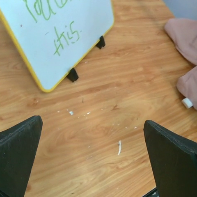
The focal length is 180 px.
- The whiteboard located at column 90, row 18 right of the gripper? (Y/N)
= N
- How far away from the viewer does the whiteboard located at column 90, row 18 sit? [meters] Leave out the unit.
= 0.446
